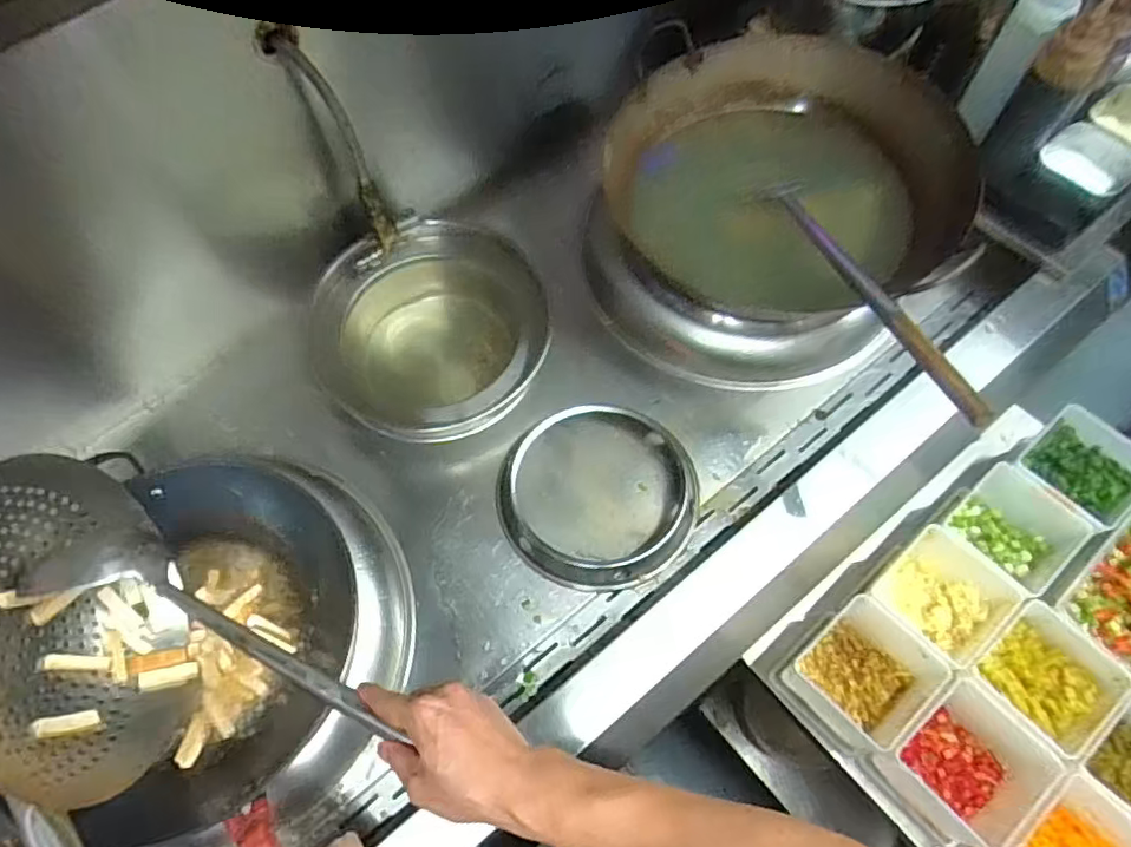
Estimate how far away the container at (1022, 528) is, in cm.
79.2
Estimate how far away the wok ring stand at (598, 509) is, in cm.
85.8
